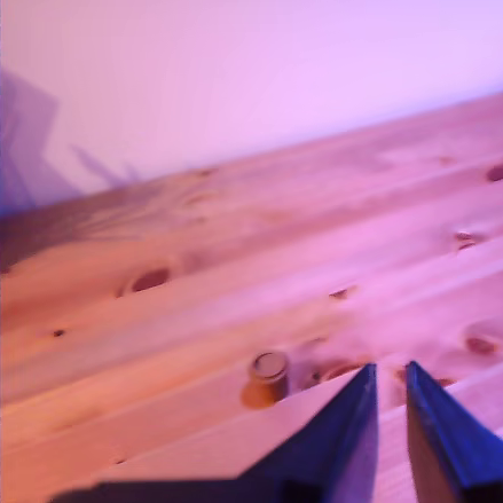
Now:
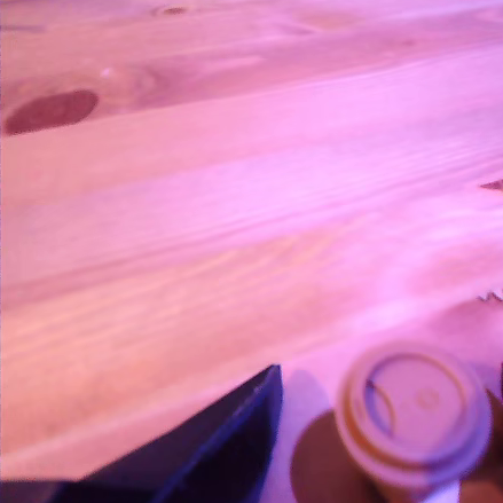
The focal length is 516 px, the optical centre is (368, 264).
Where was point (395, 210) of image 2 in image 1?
[290, 308]
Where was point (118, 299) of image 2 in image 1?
[183, 351]
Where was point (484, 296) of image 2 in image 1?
[316, 338]
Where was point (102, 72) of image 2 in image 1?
[169, 257]
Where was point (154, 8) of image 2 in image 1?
[190, 220]
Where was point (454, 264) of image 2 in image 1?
[308, 327]
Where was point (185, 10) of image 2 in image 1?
[206, 219]
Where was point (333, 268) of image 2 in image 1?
[262, 333]
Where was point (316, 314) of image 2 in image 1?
[254, 350]
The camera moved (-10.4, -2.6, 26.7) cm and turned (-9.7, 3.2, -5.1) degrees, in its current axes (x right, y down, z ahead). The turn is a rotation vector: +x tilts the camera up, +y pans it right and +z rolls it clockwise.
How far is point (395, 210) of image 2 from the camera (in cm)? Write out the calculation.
Match in image 1: (290, 308)
Lens distortion: small
Corrected for the turn = (290, 308) rotated by (9.7, -3.2, 5.1) degrees = (260, 212)
Parallax in x = 260 - 395 = -135 px
Pixels from centre = 260 - 368 = -108 px
Depth = (focal length · move right - pixels from centre · move ahead) / parallax = (516 · (-10.4) - (-108) · 26.7) / (-135) = (-5366.4 - (-2883.6)) / (-135) = -2482.8 / (-135) = 18.4 cm
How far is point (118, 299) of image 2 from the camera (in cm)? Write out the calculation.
Match in image 1: (183, 351)
Lens distortion: small
Corrected for the turn = (183, 351) rotated by (9.7, -3.2, 5.1) degrees = (149, 246)
Parallax in y = 246 - 299 = -53 px
Pixels from centre = 246 - 264 = -18 px
Depth = (focal length · move down - pixels from centre · move ahead) / parallax = (516 · (-2.6) - (-18) · 26.7) / (-53) = (-1341.6 - (-480.6)) / (-53) = -861 / (-53) = 16.2 cm
